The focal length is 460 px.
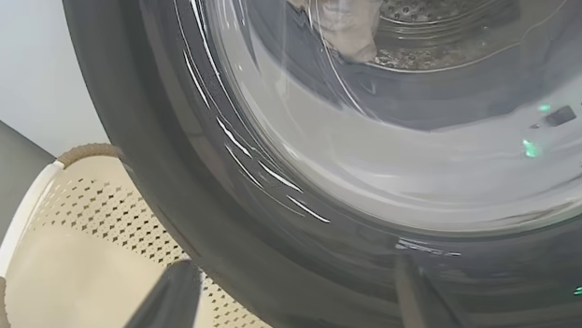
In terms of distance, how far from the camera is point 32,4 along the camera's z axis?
421mm

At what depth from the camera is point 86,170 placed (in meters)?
0.464

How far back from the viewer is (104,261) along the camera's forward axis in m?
0.550

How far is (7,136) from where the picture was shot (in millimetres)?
541

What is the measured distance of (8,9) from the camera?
42.9cm

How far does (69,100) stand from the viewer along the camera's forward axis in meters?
0.483

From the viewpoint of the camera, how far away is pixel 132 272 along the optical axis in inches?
22.34

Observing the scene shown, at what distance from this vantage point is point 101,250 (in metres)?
0.549

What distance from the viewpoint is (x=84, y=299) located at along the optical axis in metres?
0.513
